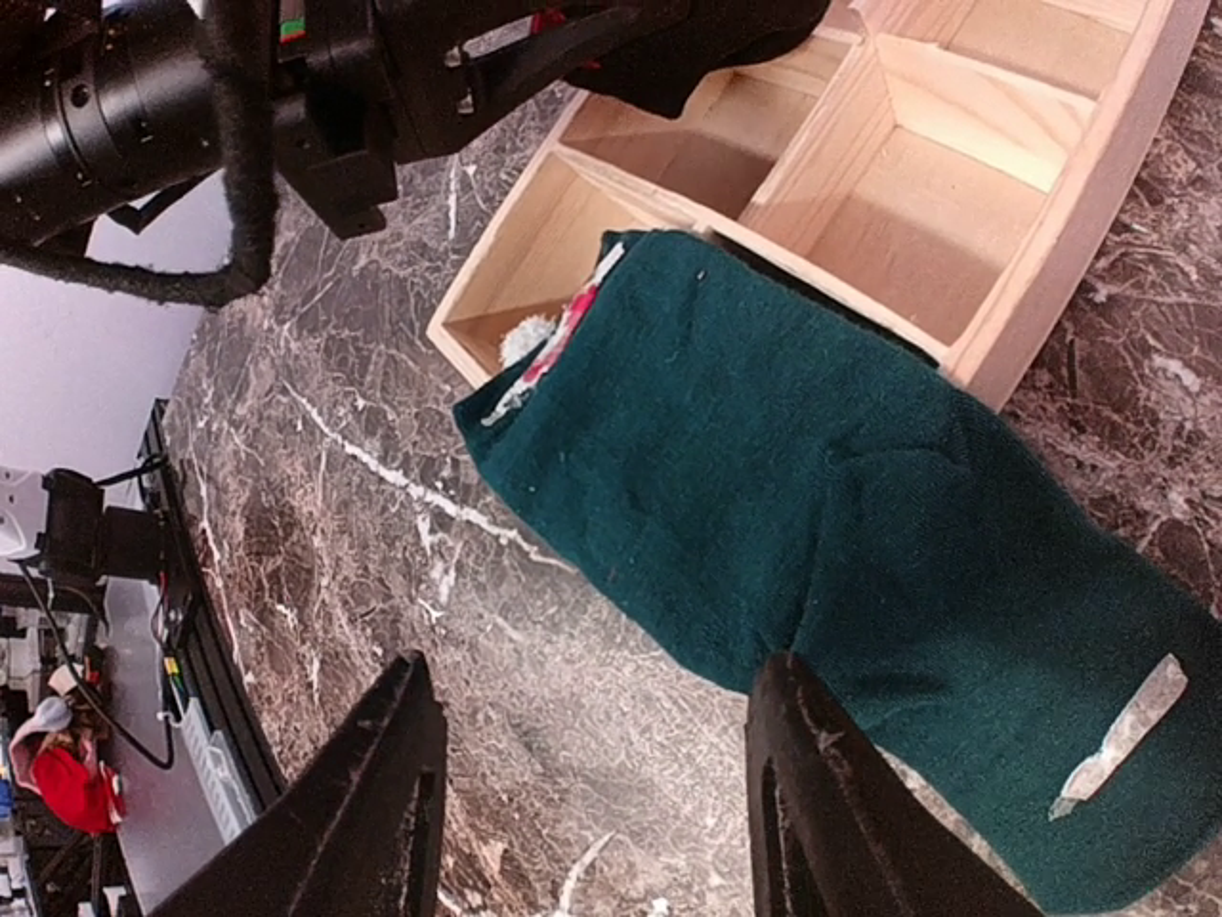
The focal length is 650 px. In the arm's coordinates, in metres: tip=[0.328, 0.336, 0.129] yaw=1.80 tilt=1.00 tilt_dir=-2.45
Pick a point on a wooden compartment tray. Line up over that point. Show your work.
Wooden compartment tray: at (936, 161)
Where the gripper would land: (835, 648)
Error right in the picture ≈ 0.052 m
Error up in the picture ≈ 0.143 m
Picture right, in the arm's axes = (cos(yaw), sin(yaw)) = (cos(1.80), sin(1.80)) = (-0.227, 0.974)
Picture up, in the arm's axes = (-sin(yaw), cos(yaw)) = (-0.974, -0.227)
Move = error right × picture right + error up × picture up = 0.052 × (-0.227, 0.974) + 0.143 × (-0.974, -0.227) = (-0.151, 0.018) m
New position = tip + move = (0.328, 0.336) + (-0.151, 0.018) = (0.177, 0.354) m
Distance to move = √((-0.151)² + 0.018²) = 0.152 m
Lined up before moving (within 0.02 m)? 0.152 ≥ 0.02, so no
